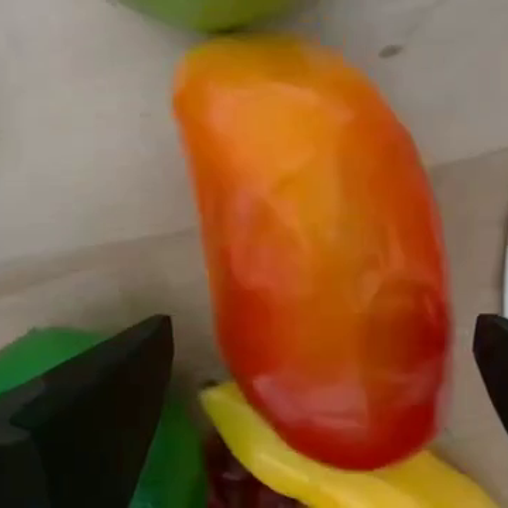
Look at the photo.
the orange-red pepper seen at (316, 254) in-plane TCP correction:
2 millimetres left and 24 millimetres up
